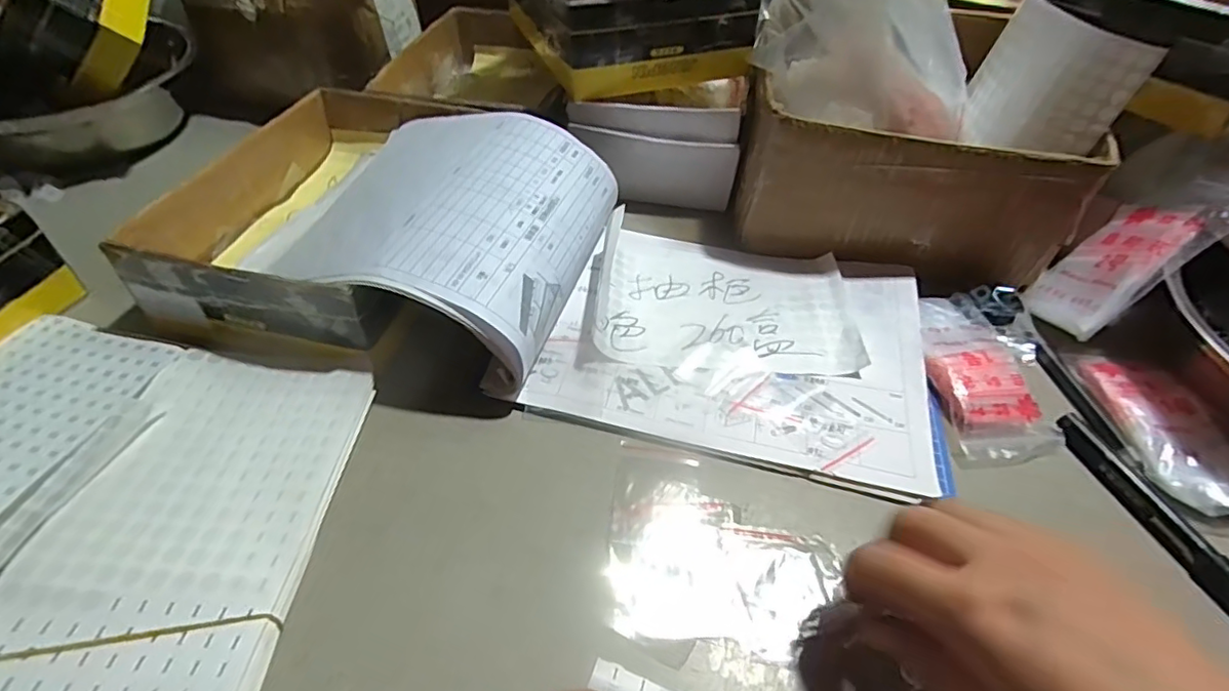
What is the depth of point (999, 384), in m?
0.397
